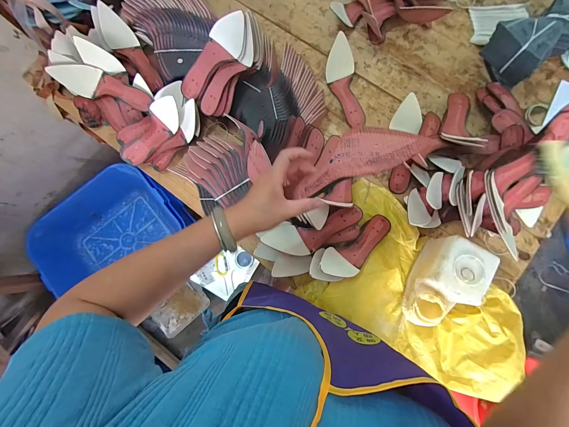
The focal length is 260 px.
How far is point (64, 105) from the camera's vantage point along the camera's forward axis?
81.3cm

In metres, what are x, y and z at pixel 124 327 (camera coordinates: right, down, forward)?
(-0.170, 0.121, 0.278)

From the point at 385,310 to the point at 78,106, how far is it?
0.97 metres

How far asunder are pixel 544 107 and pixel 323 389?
94.8 cm

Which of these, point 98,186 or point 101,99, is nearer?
point 101,99

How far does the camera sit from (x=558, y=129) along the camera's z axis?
21.52 inches

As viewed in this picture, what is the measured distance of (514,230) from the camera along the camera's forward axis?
0.59m

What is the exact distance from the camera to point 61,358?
0.699ft

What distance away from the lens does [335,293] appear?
61.4 centimetres

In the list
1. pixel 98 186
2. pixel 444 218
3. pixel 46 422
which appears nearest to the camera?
pixel 46 422

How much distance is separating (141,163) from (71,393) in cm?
66.3

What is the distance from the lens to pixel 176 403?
17.5 centimetres

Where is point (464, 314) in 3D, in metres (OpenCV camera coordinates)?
(0.424, 0.236, 0.610)

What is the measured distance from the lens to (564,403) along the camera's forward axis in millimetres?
270

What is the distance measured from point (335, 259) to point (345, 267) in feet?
0.09

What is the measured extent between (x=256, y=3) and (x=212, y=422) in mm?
1020

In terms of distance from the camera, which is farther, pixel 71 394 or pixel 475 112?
pixel 475 112

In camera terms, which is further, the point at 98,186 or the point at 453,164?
the point at 98,186

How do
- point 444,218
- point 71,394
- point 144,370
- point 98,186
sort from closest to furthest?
point 71,394
point 144,370
point 444,218
point 98,186

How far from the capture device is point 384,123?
73.1 centimetres

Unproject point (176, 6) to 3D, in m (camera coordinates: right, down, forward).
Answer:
(-0.262, -0.502, 0.632)

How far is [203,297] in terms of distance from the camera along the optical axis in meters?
1.08

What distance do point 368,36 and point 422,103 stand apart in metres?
0.26
